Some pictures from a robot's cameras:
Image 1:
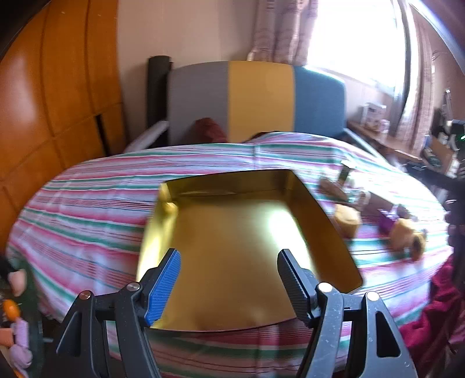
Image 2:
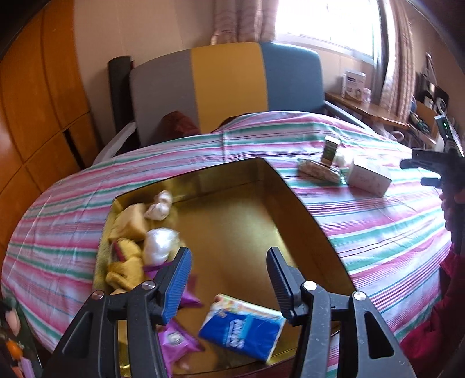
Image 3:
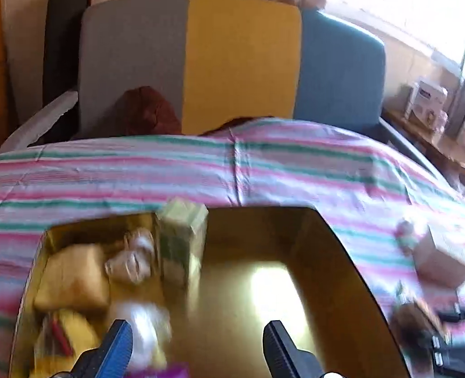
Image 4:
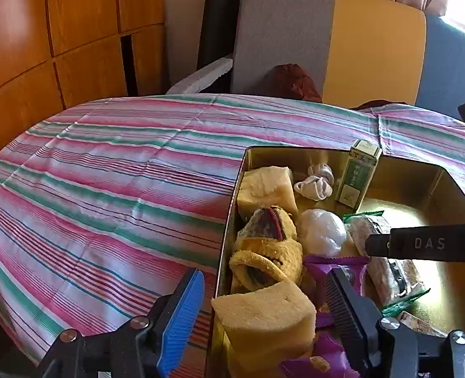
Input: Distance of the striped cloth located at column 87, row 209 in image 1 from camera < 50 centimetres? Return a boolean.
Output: true
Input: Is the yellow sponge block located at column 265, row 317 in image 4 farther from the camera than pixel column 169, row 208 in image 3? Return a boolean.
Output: false
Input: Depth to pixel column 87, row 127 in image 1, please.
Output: 75.6 centimetres
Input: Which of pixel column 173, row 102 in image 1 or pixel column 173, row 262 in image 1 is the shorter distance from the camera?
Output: pixel column 173, row 262 in image 1
